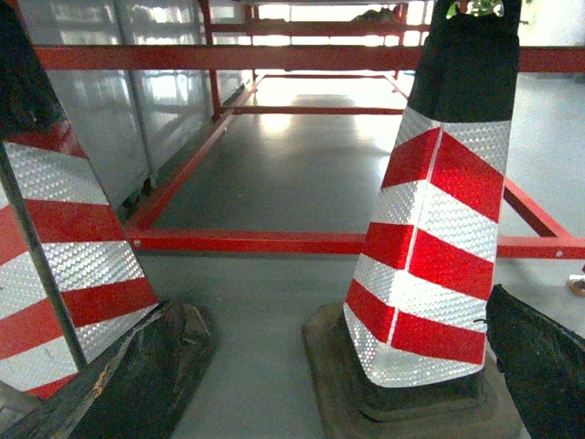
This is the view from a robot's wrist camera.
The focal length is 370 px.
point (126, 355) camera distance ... 7 cm.
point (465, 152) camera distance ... 45 cm.
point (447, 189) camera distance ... 46 cm.
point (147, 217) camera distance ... 98 cm.
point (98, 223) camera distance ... 53 cm.
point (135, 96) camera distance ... 117 cm.
